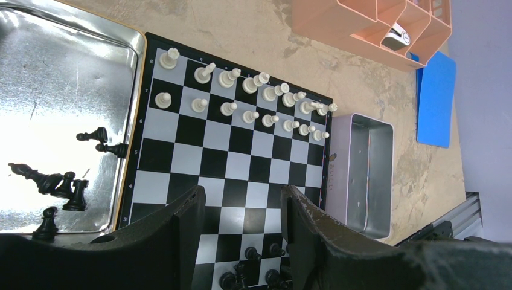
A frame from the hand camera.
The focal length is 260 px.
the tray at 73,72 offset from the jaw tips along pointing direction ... 0.13 meters
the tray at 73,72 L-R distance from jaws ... 0.17 meters left
